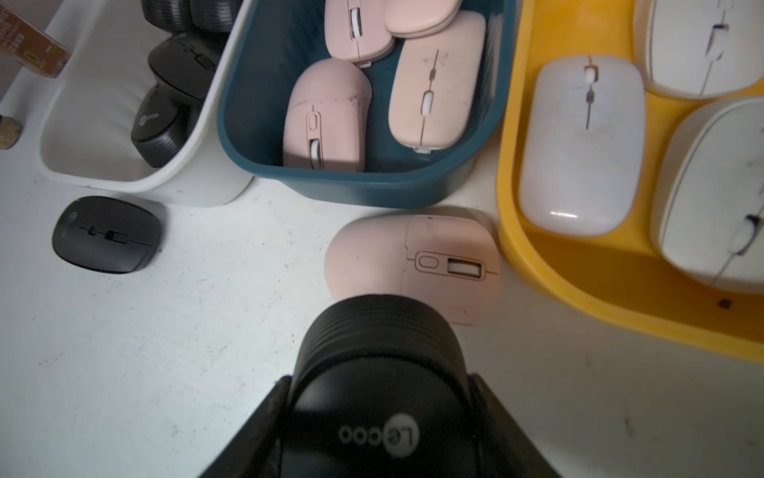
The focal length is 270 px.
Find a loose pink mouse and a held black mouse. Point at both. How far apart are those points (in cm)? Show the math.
Loose pink mouse: at (414, 265), depth ≈ 14.0 cm
Held black mouse: at (379, 330), depth ≈ 7.7 cm
Offset across the image ≈ 2.1 cm
Depth offset = 14.0 - 7.7 = 6.3 cm
Total distance = √(offset across the image² + depth offset²) = √(2.1² + 6.3²) = 6.6 cm
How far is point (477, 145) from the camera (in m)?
0.118
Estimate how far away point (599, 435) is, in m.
0.134
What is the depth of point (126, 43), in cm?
24.4
